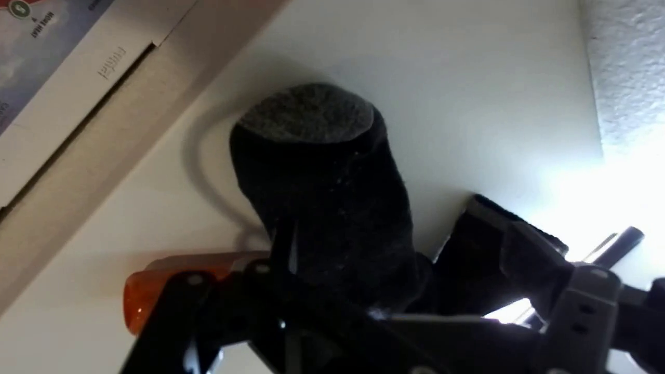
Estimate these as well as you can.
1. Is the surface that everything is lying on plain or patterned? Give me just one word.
Plain
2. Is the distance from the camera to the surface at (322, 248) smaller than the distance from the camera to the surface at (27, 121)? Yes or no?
yes
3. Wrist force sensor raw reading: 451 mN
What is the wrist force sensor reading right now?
It reads 451 mN.
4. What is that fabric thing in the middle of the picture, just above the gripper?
It is a black sock with a grey patch at its end.
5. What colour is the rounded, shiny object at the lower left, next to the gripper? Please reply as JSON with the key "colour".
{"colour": "orange"}
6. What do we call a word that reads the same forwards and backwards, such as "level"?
A word like that is called a palindrome.
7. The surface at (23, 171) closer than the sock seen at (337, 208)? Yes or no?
no
